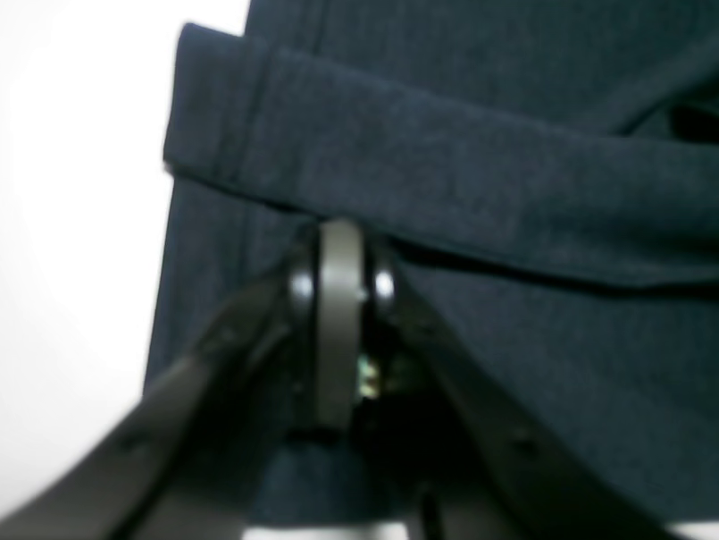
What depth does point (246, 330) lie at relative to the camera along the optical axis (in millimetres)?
84

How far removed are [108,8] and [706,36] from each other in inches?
6.77

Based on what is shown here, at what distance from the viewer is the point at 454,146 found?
0.439 ft

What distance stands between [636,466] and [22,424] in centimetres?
15.1

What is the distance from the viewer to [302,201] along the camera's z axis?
12.8 cm

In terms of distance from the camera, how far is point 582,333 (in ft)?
0.438

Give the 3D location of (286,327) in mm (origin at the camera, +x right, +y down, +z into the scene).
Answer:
(-14, 11, 92)

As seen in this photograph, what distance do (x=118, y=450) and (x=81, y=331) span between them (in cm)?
6.6

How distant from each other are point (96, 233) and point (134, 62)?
0.047 meters

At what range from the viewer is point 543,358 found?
0.131 m

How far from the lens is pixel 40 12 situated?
0.124 m

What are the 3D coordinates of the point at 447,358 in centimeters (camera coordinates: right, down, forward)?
(1.4, 1.4, 7.9)

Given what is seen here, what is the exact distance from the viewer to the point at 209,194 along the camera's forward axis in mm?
125

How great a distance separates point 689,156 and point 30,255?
0.176 m

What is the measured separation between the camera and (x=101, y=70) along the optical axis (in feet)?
0.407

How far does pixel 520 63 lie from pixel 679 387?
0.101 meters

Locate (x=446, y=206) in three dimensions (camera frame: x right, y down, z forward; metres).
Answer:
(0.023, -0.017, 0.132)

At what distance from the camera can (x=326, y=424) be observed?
0.102 metres
